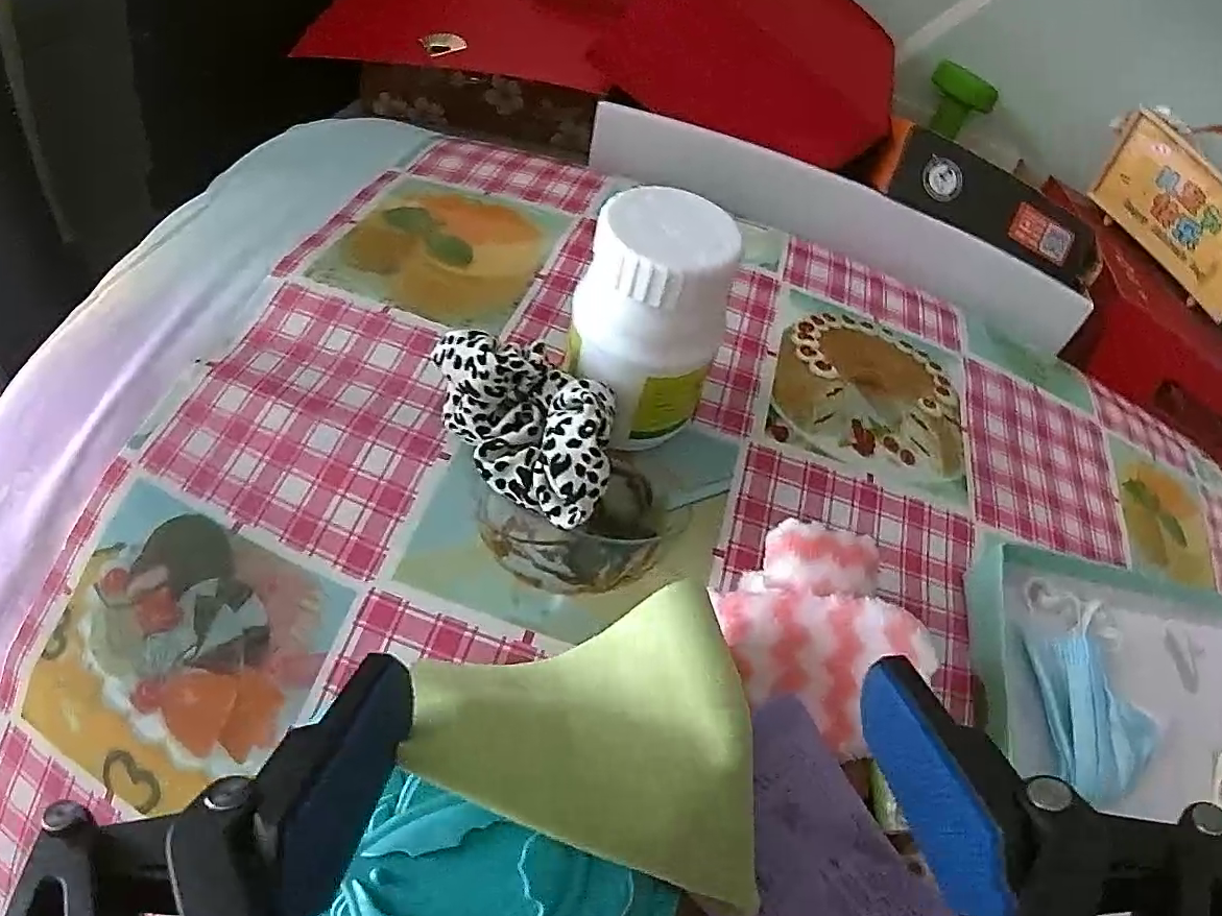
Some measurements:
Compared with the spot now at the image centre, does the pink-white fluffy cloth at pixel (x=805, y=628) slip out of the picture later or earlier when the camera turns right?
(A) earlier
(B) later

(B) later

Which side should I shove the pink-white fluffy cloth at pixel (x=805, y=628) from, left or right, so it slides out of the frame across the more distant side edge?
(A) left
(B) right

(B) right

